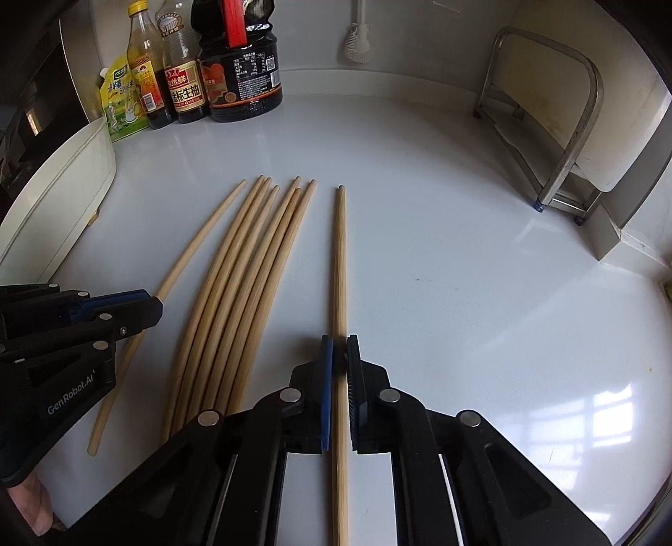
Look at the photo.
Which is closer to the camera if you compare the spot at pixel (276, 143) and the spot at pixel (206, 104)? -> the spot at pixel (276, 143)
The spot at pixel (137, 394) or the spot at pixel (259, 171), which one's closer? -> the spot at pixel (137, 394)
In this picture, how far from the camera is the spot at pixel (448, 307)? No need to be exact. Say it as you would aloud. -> fourteen centimetres
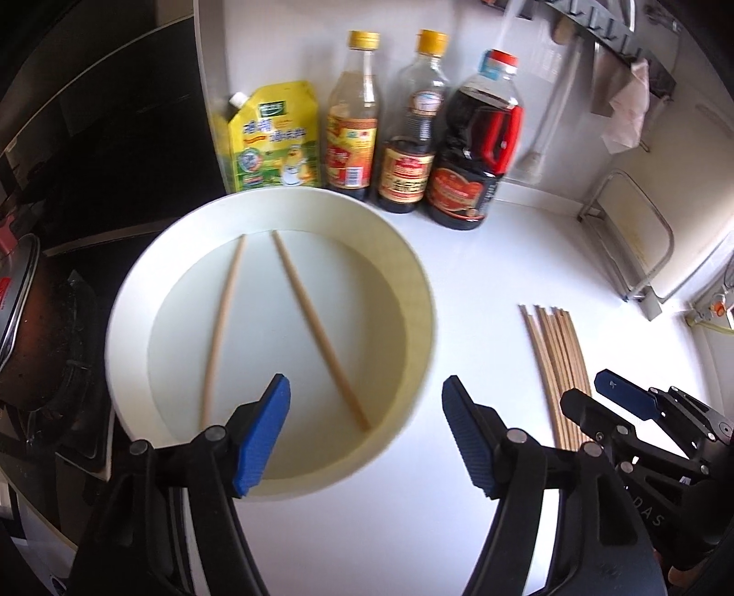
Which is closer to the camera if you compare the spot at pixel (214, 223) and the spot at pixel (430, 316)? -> the spot at pixel (430, 316)
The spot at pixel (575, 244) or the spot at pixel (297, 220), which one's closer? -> the spot at pixel (297, 220)
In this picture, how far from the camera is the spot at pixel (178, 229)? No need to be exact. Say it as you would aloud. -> twenty-four centimetres
